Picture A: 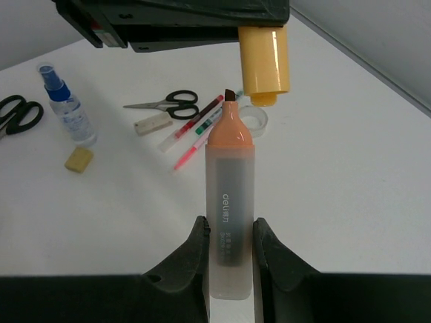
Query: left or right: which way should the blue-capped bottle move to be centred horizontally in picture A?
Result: right
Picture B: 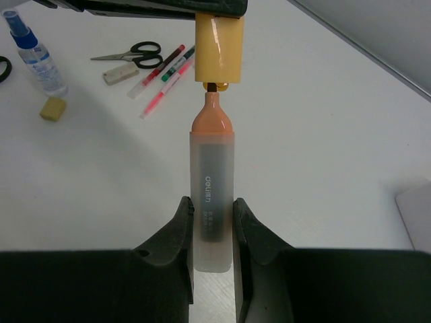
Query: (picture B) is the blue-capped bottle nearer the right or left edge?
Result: left
